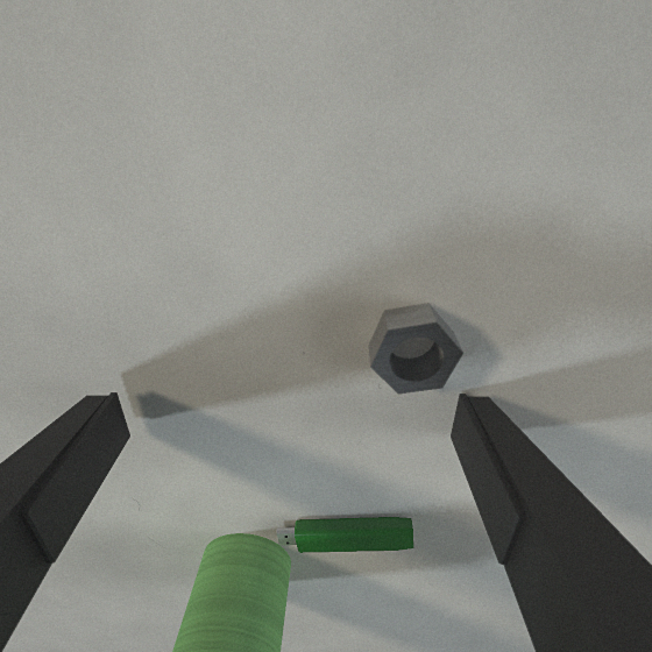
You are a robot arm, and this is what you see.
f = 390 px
Question: Please determine whether the plug at (348, 534) is closer to the camera than point (302, 642). Answer yes or no.
Answer: yes

Question: Is the camera more than 7 centimeters away from the nut at (419, 367)? Answer yes or no.
Answer: yes

Question: Let me know the depth of point (232, 157). Give it in cm.
Answer: 8

Question: How far away does point (163, 299) sit from the point where this was shot? Give it in cm.
Answer: 10

Question: how far away is the plug at (348, 534) from the nut at (419, 367)
Give it in cm.
Answer: 7

Question: distance camera point (20, 240)
Give it in cm.
Answer: 9

